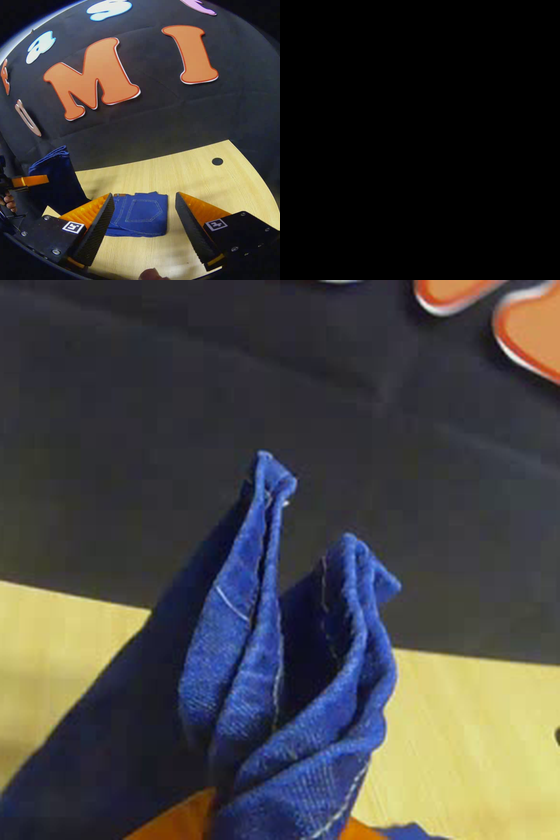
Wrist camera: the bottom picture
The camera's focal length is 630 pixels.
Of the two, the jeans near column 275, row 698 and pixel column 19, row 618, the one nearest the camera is the jeans near column 275, row 698.
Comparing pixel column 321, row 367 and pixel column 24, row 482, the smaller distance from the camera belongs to pixel column 321, row 367.
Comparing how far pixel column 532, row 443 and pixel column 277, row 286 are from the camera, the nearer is pixel column 277, row 286.
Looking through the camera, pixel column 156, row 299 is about 32.9cm away.
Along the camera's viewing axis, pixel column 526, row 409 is 42.2cm out.
